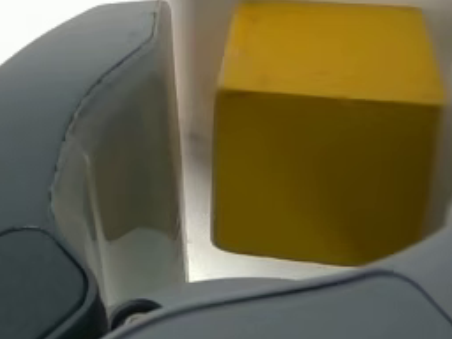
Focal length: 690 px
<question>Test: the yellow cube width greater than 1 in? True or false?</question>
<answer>true</answer>
